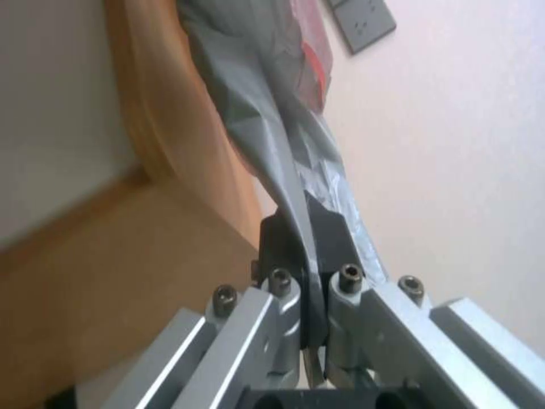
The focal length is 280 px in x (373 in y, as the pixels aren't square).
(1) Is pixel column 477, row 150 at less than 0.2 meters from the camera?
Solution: Nope
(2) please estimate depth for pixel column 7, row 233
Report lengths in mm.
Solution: 146 millimeters
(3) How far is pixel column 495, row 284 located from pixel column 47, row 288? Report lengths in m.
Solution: 0.498 meters
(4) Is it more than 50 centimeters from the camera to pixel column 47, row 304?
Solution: Nope
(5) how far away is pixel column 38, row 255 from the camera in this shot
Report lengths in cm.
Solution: 15.6 centimeters
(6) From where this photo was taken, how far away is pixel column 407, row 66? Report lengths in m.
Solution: 0.466 meters
